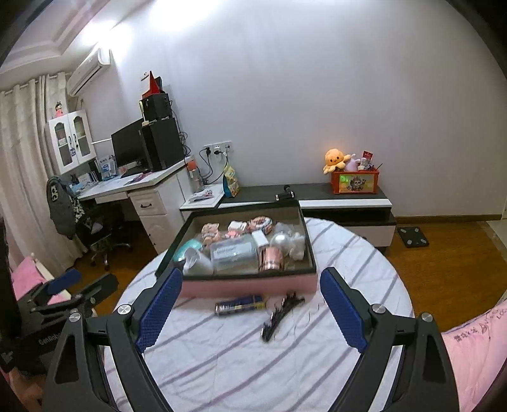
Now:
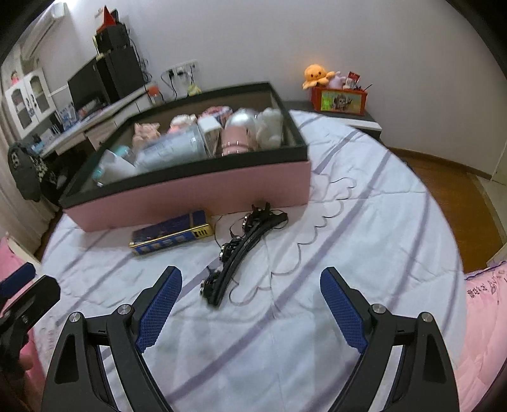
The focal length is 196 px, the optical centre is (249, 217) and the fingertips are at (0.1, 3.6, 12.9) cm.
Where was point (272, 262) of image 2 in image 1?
[296, 321]
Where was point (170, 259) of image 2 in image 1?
[240, 319]
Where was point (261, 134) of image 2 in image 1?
[292, 252]
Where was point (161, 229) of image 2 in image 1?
[235, 303]
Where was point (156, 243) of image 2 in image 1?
[232, 310]
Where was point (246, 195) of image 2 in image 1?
[283, 288]
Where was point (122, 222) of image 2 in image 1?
[202, 295]
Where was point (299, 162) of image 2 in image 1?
[312, 273]
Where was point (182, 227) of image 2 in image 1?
[248, 303]
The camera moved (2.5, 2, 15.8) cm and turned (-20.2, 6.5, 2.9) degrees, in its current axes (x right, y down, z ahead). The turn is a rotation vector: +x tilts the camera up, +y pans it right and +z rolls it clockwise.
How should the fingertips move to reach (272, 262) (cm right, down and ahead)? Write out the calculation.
Match in image 1: (296, 321)
Lens distortion: too large to triangulate
Depth ≈ 14.0 cm
Right of the camera = (x - centre x) * depth / focal length = (272 - 249) * 14.0 / 196 = 1.6 cm
Down from the camera = (y - centre y) * depth / focal length = (262 - 217) * 14.0 / 196 = 3.2 cm
Offset = (right, down, depth) - fingertips = (1.6, 3.2, 14.0) - (0.1, 3.6, 12.9) = (1.5, -0.4, 1.1) cm
If I closed now, would that point be between the fingertips? maybe
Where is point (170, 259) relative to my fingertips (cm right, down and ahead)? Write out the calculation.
Match in image 1: (240, 319)
Lens distortion: too large to triangulate
Depth ≈ 15.4 cm
Right of the camera ≈ -6.7 cm
Down from the camera ≈ 3.5 cm
Offset = (right, down, depth) - fingertips = (-6.7, 3.5, 15.4) - (0.1, 3.6, 12.9) = (-6.8, -0.1, 2.5) cm
If I closed now, would that point be between the fingertips? no
